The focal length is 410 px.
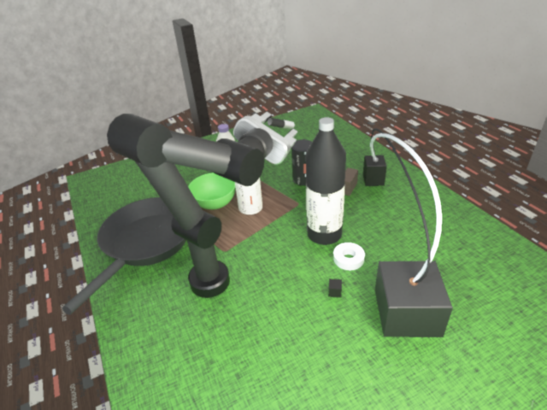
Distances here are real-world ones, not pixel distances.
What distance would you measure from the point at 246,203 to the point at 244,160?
1.334 ft

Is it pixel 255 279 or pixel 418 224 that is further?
pixel 418 224

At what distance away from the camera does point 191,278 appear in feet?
2.941

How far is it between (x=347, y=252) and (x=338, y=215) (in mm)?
90

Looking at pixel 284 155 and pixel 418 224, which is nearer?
pixel 284 155

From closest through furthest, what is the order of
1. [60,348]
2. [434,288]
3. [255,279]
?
[434,288] < [255,279] < [60,348]

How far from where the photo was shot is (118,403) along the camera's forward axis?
2.365ft

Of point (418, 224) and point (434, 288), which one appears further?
point (418, 224)

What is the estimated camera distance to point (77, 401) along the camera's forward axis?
1638 millimetres

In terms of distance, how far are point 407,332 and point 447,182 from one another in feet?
6.835

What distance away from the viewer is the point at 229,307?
0.871m

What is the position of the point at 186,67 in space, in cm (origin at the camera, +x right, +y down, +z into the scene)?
(-57.6, -91.7, 272.0)

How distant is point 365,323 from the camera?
2.683 ft

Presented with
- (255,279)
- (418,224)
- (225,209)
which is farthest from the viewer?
(225,209)

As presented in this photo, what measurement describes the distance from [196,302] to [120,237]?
0.317 metres

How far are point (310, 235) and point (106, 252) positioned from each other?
0.490m

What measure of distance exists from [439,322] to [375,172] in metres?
0.500

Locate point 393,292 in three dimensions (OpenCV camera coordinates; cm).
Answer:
(22.2, 16.2, 75.8)

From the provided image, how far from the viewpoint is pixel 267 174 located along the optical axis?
126.0 centimetres

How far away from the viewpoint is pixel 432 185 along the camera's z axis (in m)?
0.701

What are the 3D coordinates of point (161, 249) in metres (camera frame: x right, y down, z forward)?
(-0.277, 0.112, 1.019)

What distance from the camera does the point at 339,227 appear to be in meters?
0.985

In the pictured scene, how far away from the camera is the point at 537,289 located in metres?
0.856
